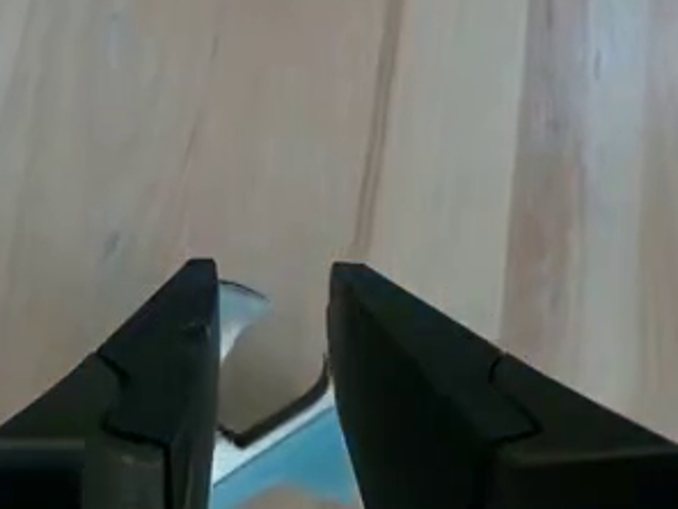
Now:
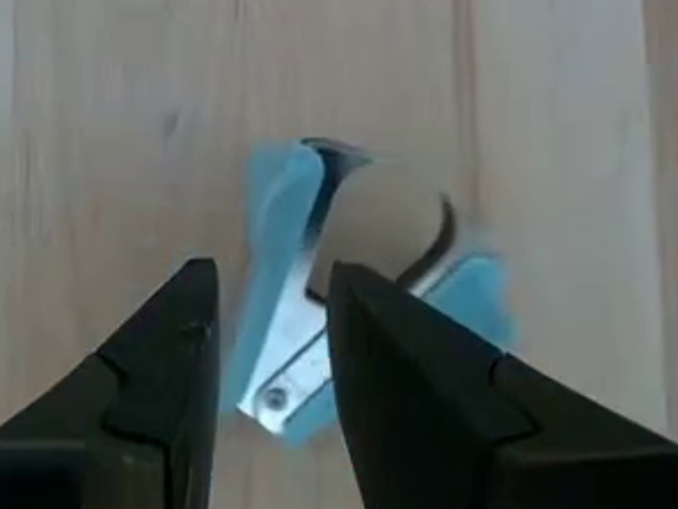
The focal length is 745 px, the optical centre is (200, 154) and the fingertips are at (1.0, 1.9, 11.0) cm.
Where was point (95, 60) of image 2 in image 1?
[59, 176]
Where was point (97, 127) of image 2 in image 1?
[48, 233]
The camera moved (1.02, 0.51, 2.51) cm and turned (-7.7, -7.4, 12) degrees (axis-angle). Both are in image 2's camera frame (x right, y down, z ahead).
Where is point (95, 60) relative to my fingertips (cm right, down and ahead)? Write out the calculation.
Same point in image 1: (59, 176)
Lens distortion: small
With the camera's turn undone = (59, 176) rotated by (7.7, 7.4, -12) degrees = (153, 95)
Shift in x = 153 - 95 = 58 px
Pixels from centre = 153 - 200 = -47 px
Depth = (focal length * move right - pixels from centre * move ahead) / shift = (745 * 1.02 - (-47) * 2.51) / 58 = (759.9 - (-117.97)) / 58 = 877.87 / 58 = 15.1 cm
Right of the camera = (x - centre x) * depth / focal length = (95 - 200) * 15.1 / 745 = -2.1 cm
Down from the camera = (y - centre y) * depth / focal length = (60 - 154) * 15.1 / 745 = -1.9 cm
From the fingertips = (right, down, depth) - fingertips = (-2.1, -1.9, 15.1) - (1.0, 1.9, 11.0) = (-3.1, -3.8, 4.1) cm
Would closing now pinch that exact spot? no
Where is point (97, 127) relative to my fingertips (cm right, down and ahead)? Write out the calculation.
Same point in image 1: (48, 233)
Lens distortion: small
With the camera's turn undone = (48, 233) rotated by (7.7, 7.4, -12) degrees = (155, 152)
Shift in x = 155 - 97 = 58 px
Pixels from centre = 155 - 200 = -45 px
Depth = (focal length * move right - pixels from centre * move ahead) / shift = (745 * 1.02 - (-45) * 2.51) / 58 = (759.9 - (-112.95)) / 58 = 872.85 / 58 = 15.0 cm
Right of the camera = (x - centre x) * depth / focal length = (97 - 200) * 15.0 / 745 = -2.1 cm
Down from the camera = (y - centre y) * depth / focal length = (127 - 154) * 15.0 / 745 = -0.5 cm
From the fingertips = (right, down, depth) - fingertips = (-2.1, -0.5, 15.0) - (1.0, 1.9, 11.0) = (-3.1, -2.4, 4.0) cm
Would closing now pinch that exact spot? no
